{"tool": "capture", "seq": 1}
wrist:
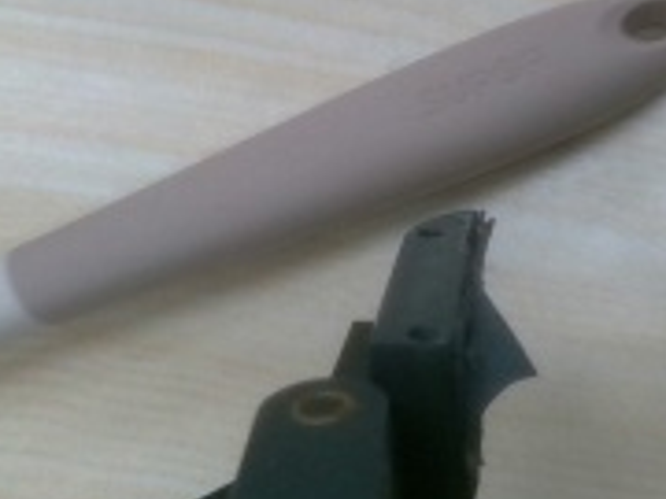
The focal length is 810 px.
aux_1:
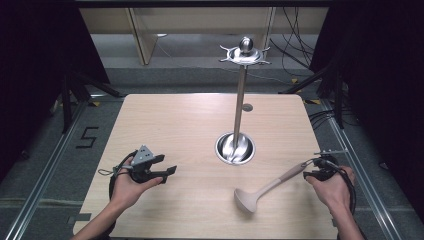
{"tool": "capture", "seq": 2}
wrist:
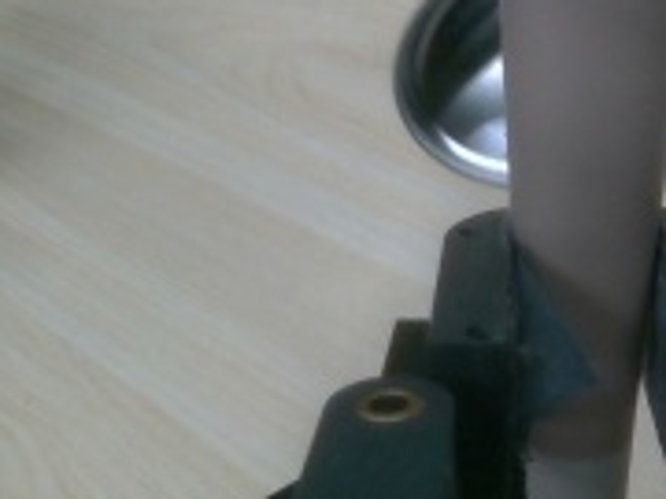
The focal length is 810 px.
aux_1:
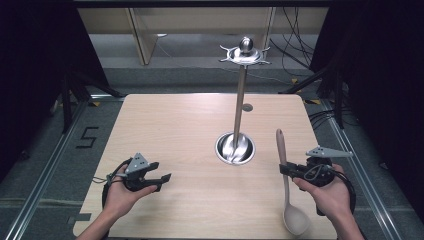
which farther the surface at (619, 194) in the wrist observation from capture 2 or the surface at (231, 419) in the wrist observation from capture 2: the surface at (231, 419) in the wrist observation from capture 2
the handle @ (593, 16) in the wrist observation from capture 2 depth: 66 mm
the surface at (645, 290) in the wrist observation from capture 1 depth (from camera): 137 mm
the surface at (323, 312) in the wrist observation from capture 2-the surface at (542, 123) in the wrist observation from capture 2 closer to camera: the surface at (542, 123) in the wrist observation from capture 2
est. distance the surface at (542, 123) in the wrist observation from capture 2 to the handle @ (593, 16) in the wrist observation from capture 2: 13 mm
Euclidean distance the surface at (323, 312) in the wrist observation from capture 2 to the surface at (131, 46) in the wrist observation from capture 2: 205 mm
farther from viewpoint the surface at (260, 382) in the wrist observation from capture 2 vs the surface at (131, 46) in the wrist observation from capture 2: the surface at (131, 46) in the wrist observation from capture 2
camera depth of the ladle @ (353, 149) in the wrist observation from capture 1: 149 mm
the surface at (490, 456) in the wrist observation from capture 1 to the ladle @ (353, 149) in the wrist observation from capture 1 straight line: 60 mm
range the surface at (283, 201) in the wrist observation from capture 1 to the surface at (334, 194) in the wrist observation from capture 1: 10 mm
